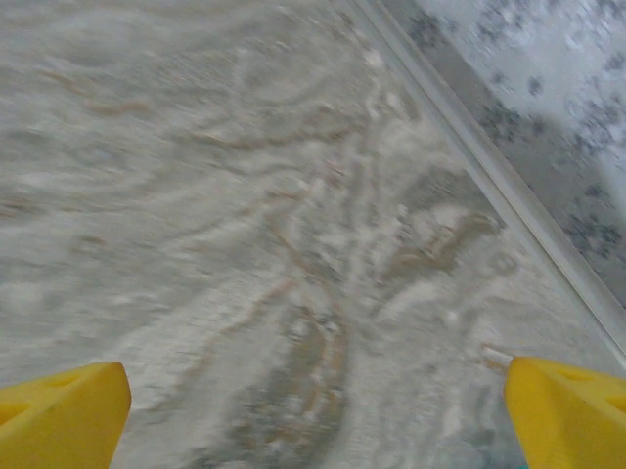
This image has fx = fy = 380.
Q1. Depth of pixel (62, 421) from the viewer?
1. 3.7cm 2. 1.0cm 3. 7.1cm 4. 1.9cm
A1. 3. 7.1cm

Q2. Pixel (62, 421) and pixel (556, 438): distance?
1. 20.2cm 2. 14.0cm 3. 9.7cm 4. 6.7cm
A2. 3. 9.7cm

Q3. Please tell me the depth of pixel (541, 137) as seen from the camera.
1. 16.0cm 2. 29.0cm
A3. 2. 29.0cm

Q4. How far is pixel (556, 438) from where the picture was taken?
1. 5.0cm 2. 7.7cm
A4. 2. 7.7cm

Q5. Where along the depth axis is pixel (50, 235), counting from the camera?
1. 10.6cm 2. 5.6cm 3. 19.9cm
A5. 3. 19.9cm

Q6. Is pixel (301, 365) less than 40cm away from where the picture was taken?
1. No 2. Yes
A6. 2. Yes

